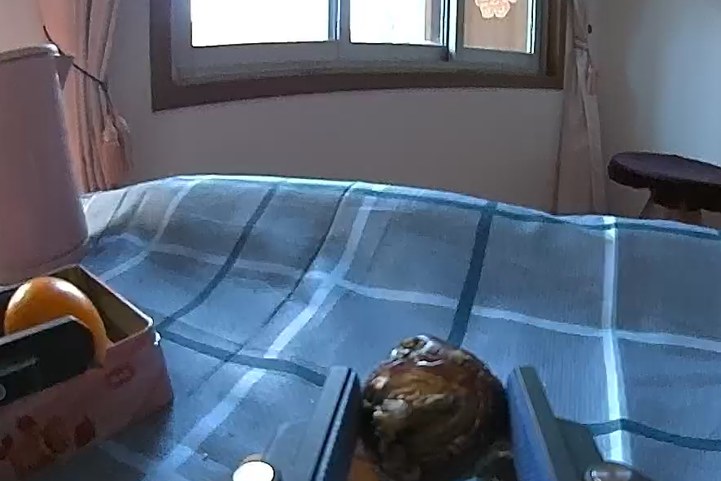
In reality, the dark brown wrinkled fruit is 0.036 m wide.
The dark brown wrinkled fruit sits 0.111 m from the camera.
Measured point to point, the cloth located at x=689, y=400 and the dark brown wrinkled fruit located at x=432, y=404 are 0.225 m apart.
